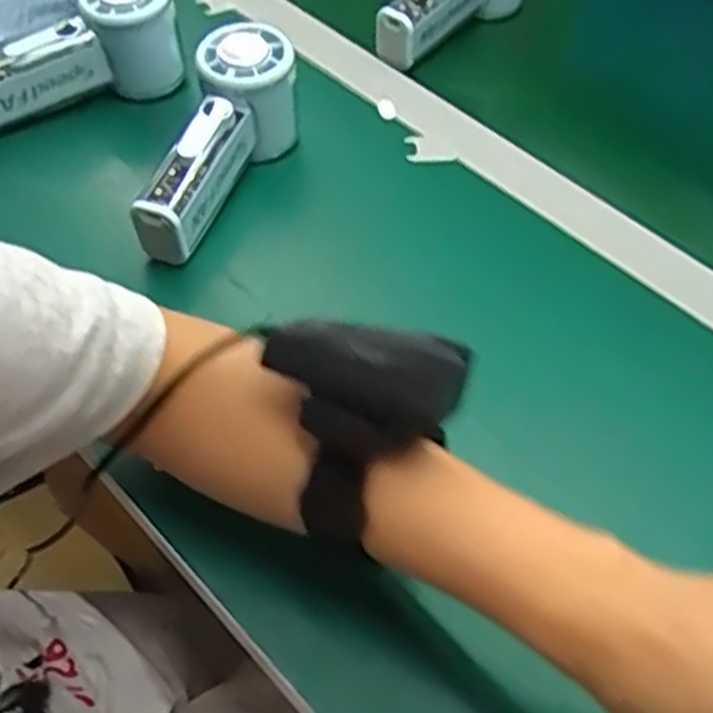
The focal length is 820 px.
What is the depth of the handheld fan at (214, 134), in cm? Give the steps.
Endpoints: (275, 27), (176, 267)
Actual size ≈ 15.2 cm
Size in pixels = √((275 − 176)² + (267 − 27)²) = 260 px
Distance from the camera = focal length × actual size ÷ size in pixels = 820 × 15.2 ÷ 260 = 47.9 cm
